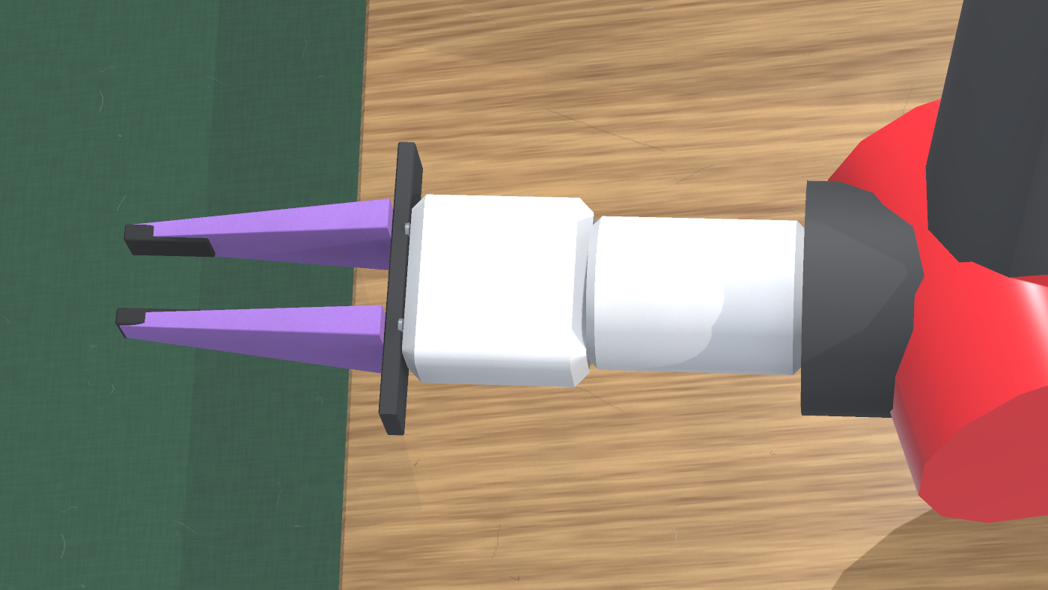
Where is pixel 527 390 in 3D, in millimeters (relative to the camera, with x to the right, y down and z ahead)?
(1, 37, 1332)

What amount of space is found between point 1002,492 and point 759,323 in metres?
0.098

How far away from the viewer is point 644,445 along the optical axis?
4.296 ft

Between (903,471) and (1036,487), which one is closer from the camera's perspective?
(1036,487)

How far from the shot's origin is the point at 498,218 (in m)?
1.137

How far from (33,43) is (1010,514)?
4.519 ft

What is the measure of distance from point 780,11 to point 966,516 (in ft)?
1.039

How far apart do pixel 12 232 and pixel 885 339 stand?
1318 millimetres

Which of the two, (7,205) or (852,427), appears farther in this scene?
(7,205)

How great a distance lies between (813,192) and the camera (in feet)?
3.659

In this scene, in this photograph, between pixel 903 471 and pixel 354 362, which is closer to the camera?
pixel 354 362

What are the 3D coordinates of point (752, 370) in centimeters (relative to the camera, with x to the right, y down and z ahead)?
(7.6, 2.5, 112.8)

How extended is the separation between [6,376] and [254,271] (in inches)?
7.13

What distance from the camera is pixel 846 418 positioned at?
4.246ft

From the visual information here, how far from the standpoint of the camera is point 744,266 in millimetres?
1112

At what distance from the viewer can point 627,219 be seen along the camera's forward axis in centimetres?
113.3

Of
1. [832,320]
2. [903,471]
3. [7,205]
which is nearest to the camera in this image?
[832,320]

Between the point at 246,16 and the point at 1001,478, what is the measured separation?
132.2cm

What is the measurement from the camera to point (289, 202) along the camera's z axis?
7.494ft

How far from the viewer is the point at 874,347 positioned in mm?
1096

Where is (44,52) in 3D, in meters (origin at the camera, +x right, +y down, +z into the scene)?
(-0.337, -0.171, 2.386)

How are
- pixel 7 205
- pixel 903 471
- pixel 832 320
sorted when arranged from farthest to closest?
pixel 7 205, pixel 903 471, pixel 832 320

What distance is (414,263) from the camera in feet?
3.730
